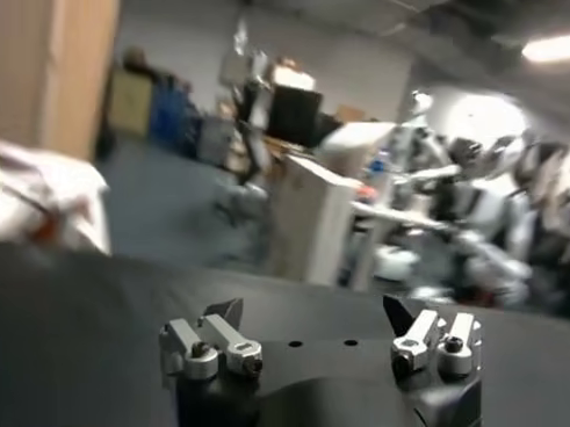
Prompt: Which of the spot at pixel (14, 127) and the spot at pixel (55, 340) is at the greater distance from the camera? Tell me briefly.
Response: My answer is the spot at pixel (14, 127).

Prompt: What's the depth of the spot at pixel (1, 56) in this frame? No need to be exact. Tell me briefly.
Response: Looks like 1749 millimetres.

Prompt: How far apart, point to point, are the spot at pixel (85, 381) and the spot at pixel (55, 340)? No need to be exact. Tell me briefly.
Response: I'd say 68 millimetres.

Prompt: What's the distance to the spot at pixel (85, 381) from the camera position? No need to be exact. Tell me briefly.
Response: Looks like 354 millimetres.

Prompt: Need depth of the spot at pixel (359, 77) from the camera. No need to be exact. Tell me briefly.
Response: Looks like 6422 millimetres.

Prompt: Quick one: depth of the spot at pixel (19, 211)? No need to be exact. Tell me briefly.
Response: About 700 millimetres.

